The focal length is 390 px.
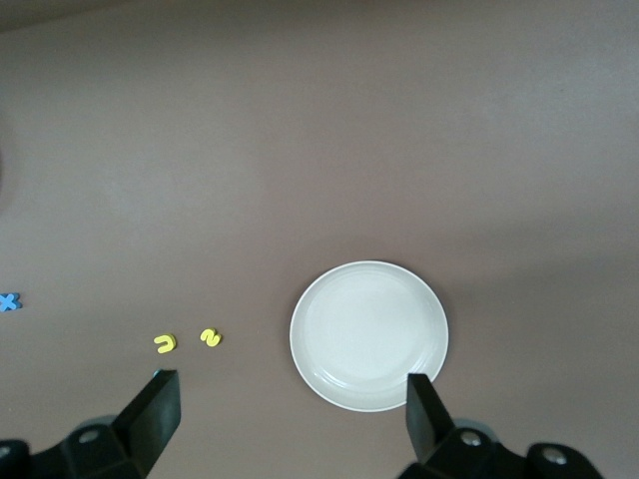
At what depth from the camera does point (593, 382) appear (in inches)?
19.58

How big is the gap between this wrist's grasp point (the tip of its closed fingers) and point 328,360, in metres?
0.361

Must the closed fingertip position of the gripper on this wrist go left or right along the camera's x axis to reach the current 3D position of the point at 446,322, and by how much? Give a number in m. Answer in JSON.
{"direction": "right", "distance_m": 0.166}

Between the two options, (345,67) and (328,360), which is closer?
(345,67)

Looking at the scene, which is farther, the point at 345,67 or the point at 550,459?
the point at 345,67

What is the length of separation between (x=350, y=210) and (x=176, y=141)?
23.8 centimetres

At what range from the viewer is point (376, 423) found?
523mm

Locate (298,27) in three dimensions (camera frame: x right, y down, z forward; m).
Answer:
(-0.029, -0.258, 0.464)

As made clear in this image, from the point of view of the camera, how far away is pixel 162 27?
47.3 cm

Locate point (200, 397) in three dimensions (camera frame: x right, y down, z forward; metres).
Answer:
(-0.169, 0.217, 0.532)

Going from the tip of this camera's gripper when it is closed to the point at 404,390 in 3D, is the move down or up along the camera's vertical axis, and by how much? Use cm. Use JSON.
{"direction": "down", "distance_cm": 13.6}

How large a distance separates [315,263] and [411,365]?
0.184 meters

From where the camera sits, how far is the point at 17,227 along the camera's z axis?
51.6cm

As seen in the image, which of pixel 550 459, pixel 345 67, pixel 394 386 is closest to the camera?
pixel 550 459

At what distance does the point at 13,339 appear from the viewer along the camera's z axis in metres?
0.538

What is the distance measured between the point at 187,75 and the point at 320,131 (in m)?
0.181

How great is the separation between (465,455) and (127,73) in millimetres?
546

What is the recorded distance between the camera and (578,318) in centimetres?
48.8

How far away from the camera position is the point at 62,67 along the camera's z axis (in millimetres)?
486

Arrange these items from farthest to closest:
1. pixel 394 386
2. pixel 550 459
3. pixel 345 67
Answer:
pixel 394 386 > pixel 345 67 > pixel 550 459

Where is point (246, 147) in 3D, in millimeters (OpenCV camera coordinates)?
(-95, -118, 485)

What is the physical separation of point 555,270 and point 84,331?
2.067 ft

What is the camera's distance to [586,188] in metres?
0.469

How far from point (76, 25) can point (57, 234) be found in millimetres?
267

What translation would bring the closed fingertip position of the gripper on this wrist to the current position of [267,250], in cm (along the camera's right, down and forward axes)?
(-6.0, -4.7, 33.6)

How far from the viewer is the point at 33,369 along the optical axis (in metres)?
0.542
